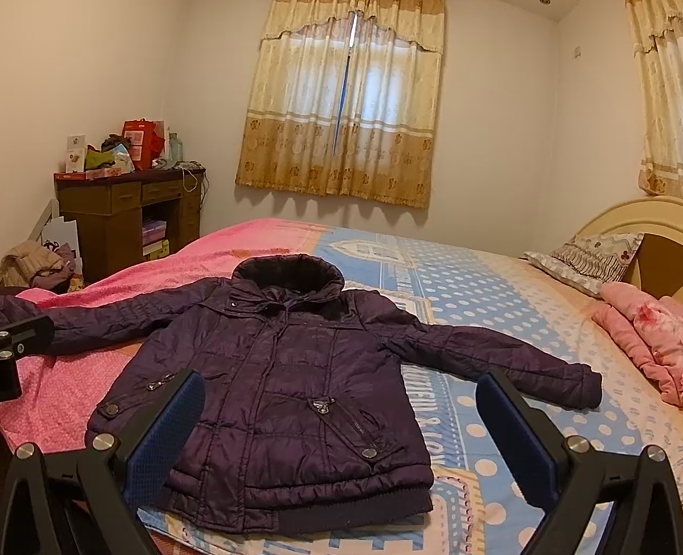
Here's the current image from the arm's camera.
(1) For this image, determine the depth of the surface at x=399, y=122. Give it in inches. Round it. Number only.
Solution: 82
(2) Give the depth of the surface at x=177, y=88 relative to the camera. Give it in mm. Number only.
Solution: 2150
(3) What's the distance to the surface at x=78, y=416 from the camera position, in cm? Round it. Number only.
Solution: 30
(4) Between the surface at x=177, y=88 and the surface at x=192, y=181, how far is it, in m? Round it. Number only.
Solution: 0.90
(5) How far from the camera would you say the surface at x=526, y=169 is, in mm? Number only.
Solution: 2074
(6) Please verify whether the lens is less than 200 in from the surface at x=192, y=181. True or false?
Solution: True.
